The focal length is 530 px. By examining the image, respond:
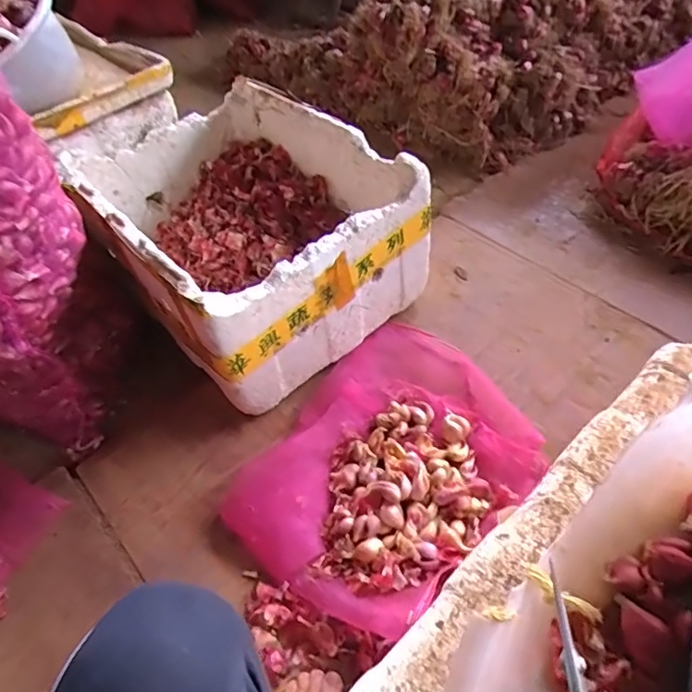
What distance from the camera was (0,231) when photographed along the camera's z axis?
66.2 cm

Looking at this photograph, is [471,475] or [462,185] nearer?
[471,475]

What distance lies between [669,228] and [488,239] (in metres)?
0.349

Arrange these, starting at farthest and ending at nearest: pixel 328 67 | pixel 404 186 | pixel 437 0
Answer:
pixel 328 67 → pixel 437 0 → pixel 404 186

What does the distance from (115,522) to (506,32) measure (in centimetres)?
134.4

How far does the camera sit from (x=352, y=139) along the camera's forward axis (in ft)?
3.049

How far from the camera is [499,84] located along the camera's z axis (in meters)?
1.221

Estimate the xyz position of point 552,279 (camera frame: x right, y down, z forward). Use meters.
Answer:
(0.412, -0.132, 1.048)

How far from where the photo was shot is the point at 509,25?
4.149 feet

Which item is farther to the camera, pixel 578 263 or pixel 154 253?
pixel 578 263

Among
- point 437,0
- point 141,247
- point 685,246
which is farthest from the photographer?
point 437,0

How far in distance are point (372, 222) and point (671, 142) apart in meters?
0.737

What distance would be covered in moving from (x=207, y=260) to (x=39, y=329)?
0.325 meters

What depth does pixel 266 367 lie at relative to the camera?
0.821 meters

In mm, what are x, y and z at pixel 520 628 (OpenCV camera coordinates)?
(129, 210, 391)

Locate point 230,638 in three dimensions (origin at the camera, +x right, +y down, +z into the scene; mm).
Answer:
(-68, 174, 313)

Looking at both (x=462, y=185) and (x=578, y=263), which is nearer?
(x=578, y=263)

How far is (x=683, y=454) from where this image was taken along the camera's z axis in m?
0.456

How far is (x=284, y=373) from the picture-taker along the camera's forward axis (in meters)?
0.859

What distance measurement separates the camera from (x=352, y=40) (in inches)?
53.96

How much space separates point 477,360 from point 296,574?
1.565ft

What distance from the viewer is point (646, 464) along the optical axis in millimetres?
439

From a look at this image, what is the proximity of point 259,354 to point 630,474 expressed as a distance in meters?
0.520
